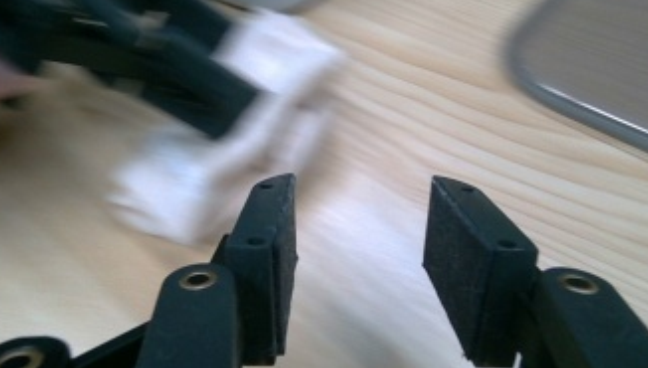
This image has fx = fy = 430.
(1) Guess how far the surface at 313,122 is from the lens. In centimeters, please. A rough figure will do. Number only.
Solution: 17
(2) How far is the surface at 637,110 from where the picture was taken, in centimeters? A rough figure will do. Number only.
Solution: 18
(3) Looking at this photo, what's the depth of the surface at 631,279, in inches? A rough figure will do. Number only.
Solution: 5
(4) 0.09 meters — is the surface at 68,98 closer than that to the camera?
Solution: no
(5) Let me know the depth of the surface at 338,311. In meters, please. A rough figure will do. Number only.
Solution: 0.13
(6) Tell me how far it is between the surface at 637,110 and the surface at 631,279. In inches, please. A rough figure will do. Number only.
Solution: 3
